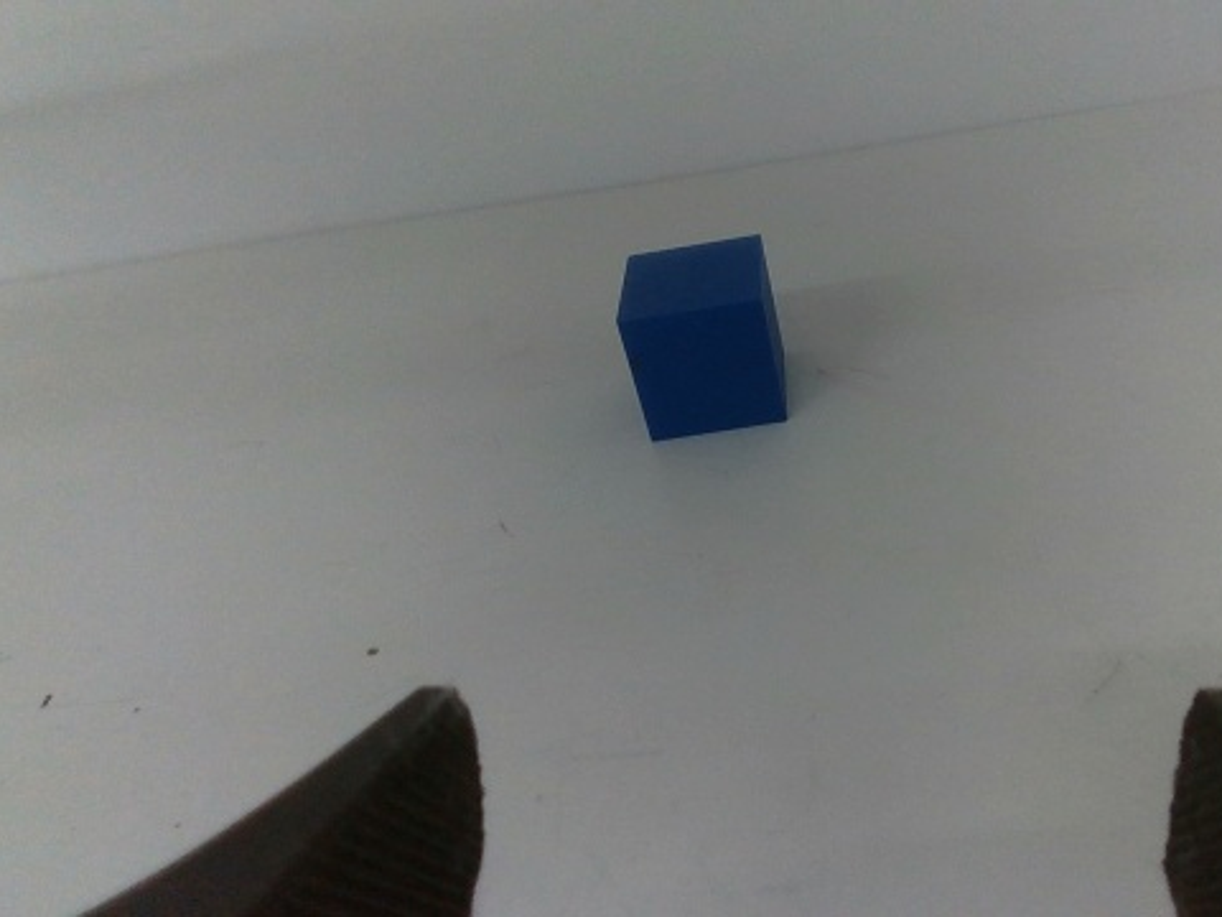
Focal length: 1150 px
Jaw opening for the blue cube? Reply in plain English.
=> That'd be about 5.4 centimetres.
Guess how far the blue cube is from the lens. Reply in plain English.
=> Approximately 39.8 centimetres.
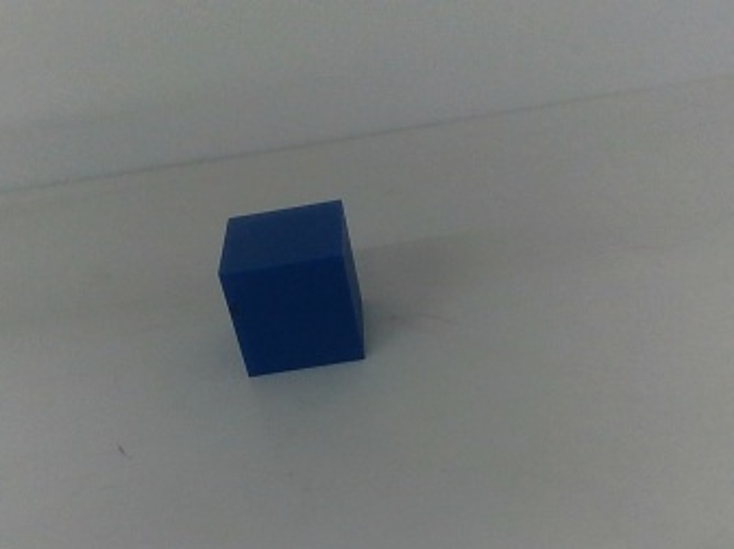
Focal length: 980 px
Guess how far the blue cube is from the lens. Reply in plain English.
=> Approximately 39.8 centimetres.
